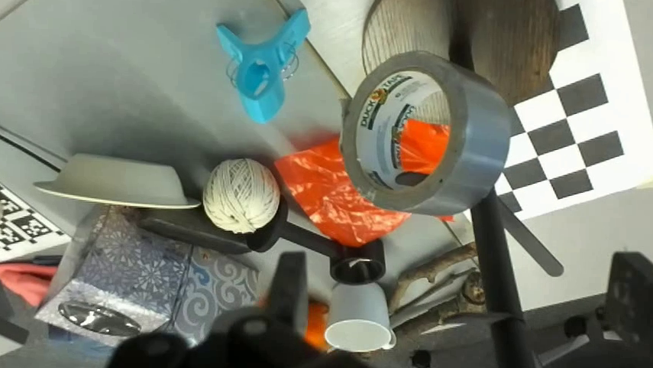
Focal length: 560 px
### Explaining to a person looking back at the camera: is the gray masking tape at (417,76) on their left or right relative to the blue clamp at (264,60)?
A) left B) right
A

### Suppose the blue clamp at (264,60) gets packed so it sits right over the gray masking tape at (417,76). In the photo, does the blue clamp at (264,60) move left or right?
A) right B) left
A

